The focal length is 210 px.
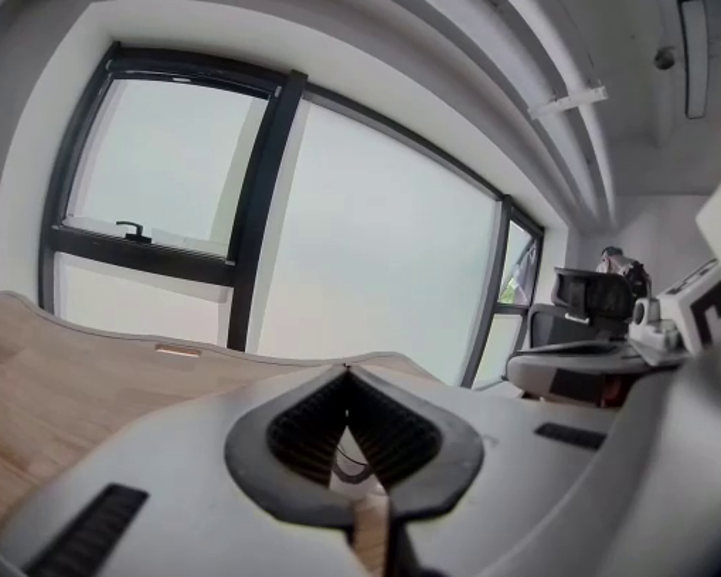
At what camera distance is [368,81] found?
0.656 m

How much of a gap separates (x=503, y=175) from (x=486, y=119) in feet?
1.510

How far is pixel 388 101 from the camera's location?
769mm

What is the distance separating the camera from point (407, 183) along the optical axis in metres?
1.086

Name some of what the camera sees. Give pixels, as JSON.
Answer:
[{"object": "cup", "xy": [353, 462]}]

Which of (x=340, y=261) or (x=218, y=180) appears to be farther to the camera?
(x=340, y=261)

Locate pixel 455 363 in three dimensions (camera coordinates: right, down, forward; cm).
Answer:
(73.9, 59.5, 159.9)

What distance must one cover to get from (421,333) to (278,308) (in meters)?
0.887

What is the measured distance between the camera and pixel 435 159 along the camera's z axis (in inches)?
44.09

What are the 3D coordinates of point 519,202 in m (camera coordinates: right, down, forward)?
(1.352, -0.685, 1.499)

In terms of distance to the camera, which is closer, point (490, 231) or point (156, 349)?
point (156, 349)

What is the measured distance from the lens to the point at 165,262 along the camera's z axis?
61.9 centimetres

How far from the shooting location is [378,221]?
3.457 ft

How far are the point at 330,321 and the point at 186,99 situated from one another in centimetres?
121.1

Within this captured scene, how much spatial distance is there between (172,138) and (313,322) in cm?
102.9

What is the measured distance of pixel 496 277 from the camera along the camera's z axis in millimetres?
1515

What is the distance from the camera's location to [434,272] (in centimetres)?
129.4

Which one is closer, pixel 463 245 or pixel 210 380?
pixel 210 380
